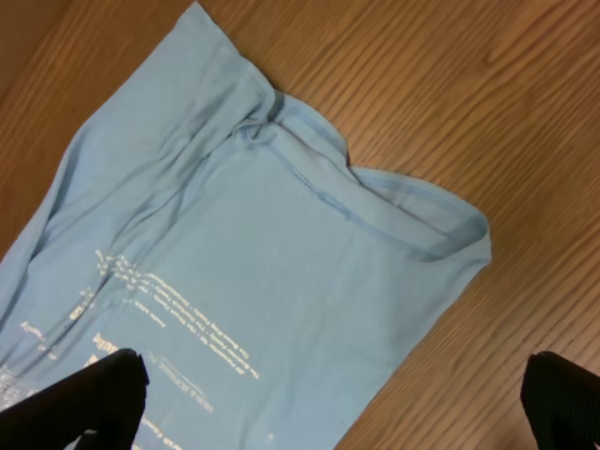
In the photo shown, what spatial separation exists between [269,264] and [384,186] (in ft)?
0.441

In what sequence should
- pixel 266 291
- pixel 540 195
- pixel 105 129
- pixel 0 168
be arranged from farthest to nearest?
1. pixel 0 168
2. pixel 105 129
3. pixel 266 291
4. pixel 540 195

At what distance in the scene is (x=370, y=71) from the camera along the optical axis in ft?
1.220

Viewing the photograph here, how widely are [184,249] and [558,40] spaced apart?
1.309 ft

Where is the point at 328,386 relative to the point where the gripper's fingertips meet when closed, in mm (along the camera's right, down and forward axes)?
(20, 122, 296)

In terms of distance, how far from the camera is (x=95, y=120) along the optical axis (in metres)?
0.450

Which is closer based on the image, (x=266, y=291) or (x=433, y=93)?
(x=433, y=93)

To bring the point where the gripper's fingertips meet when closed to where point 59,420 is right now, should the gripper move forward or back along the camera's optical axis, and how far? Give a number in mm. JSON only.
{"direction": "back", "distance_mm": 25}

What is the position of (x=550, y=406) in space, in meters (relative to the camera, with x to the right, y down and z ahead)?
(0.052, 0.038, 0.080)

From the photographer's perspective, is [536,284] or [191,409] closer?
[536,284]

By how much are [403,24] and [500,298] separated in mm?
264

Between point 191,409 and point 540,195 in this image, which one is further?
point 191,409

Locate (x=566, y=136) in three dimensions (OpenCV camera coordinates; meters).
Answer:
(0.230, -0.076, 0.329)

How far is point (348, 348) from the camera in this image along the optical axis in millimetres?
384

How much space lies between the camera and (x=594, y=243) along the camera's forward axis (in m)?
0.326

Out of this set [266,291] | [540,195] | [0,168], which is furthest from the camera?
[0,168]

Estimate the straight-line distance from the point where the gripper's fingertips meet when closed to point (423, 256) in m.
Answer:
0.287

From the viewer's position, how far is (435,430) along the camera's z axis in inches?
14.41

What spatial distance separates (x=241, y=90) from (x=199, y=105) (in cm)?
4.7

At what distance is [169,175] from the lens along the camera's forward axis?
1.408 ft

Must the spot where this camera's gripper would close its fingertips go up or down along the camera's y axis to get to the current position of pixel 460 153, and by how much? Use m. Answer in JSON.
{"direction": "up", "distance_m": 0.099}

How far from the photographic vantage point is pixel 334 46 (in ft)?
1.246

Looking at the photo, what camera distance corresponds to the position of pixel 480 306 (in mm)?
353

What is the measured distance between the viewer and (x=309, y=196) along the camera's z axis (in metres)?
0.390

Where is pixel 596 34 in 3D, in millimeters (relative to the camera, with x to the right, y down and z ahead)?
(252, -162, 320)

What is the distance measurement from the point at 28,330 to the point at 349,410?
0.370m

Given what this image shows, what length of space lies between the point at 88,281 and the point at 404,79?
0.391 metres
